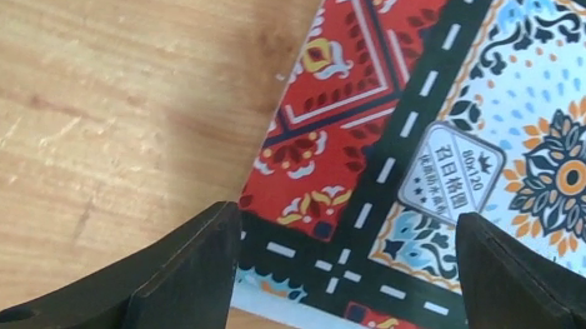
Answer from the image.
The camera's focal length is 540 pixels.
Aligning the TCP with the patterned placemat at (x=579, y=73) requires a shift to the right.
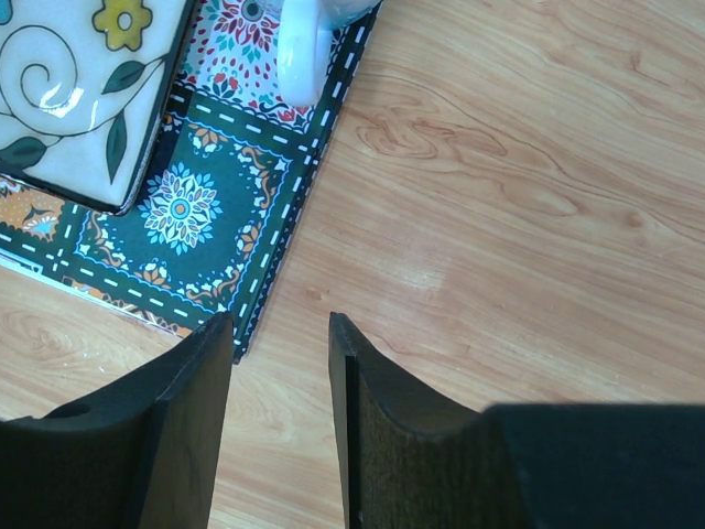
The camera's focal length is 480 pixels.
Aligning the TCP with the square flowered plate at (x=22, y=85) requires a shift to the left.
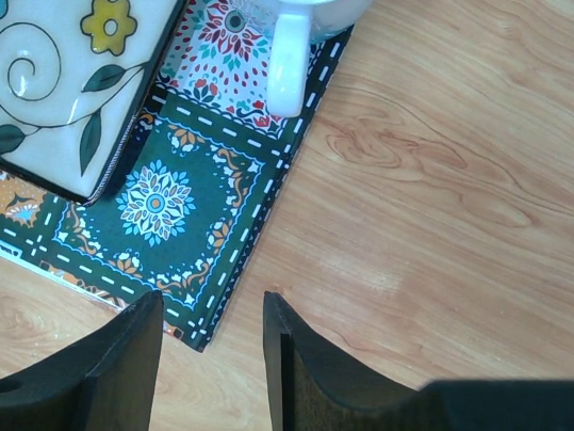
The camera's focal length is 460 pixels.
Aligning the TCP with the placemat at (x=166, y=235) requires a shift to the left.
